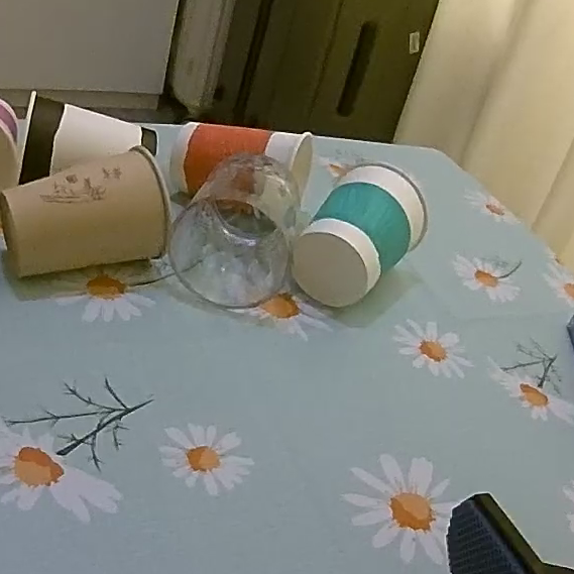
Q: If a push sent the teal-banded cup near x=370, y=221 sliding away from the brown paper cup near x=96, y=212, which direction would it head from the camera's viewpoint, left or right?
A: right
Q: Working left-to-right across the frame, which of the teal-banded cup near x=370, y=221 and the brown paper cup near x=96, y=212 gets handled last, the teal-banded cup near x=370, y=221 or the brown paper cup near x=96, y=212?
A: the teal-banded cup
